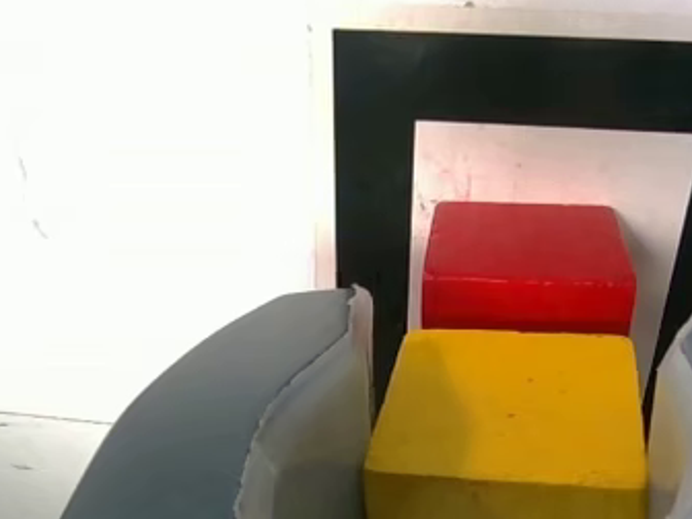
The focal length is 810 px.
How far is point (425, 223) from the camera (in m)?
0.19
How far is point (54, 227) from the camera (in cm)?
20.4
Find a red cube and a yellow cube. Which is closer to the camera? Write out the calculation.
Red cube: pixel (507, 266), depth ≈ 15.5 cm
Yellow cube: pixel (507, 462), depth ≈ 11.5 cm
Comparison: 11.5 < 15.5
Closer to the camera: yellow cube
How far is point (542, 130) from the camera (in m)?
0.17
